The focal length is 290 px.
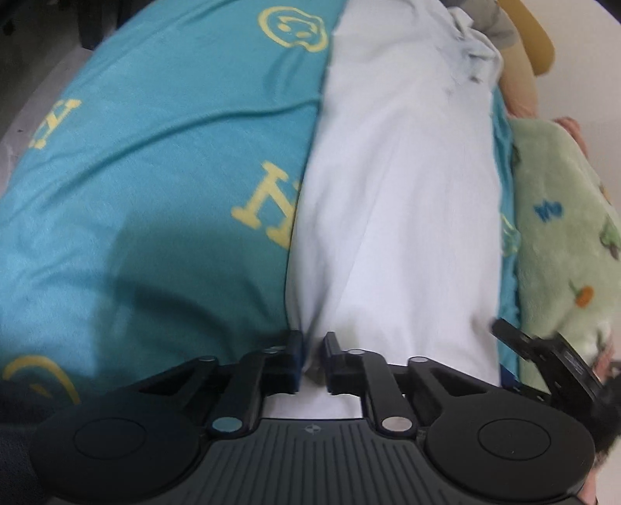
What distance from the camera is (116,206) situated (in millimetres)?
123

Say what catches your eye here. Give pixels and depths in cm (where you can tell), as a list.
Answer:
- teal bed sheet (155,155): 13.4 cm
- tan headboard (539,46)
- long pale blue-white garment (395,194)

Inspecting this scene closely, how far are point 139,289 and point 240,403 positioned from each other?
0.308 ft

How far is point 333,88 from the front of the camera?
18.7cm

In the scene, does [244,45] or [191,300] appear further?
[244,45]

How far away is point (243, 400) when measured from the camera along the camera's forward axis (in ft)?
0.230

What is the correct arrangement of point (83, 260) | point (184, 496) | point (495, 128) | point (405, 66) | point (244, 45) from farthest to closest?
point (495, 128) > point (405, 66) > point (244, 45) > point (83, 260) > point (184, 496)

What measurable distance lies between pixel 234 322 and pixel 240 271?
2.8cm

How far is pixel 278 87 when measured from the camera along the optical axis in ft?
0.558

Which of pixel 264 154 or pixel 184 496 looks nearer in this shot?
pixel 184 496

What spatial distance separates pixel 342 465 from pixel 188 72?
0.211 meters

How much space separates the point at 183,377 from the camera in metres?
0.083

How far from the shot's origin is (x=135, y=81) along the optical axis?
128 millimetres

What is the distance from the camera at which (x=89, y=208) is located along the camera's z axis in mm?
116

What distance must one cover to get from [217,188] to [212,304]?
0.064m

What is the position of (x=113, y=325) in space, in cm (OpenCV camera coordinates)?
(-10.2, 2.7, 11.9)

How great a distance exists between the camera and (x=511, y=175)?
38.9cm

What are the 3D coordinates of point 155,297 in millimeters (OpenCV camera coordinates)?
(-80, 13, 131)
